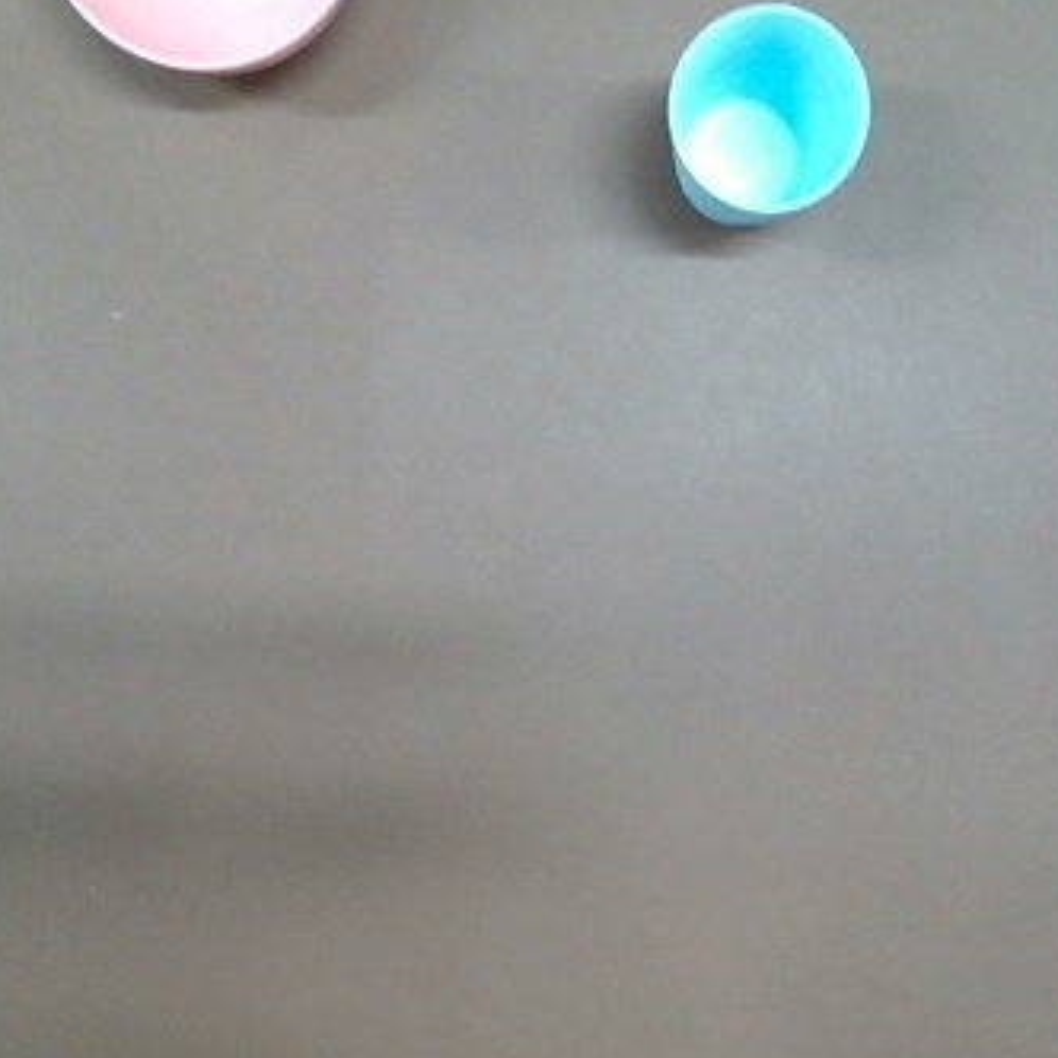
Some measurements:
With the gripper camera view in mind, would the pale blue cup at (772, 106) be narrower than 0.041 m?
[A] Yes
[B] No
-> [B] No
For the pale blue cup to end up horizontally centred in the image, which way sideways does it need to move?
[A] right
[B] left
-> [B] left
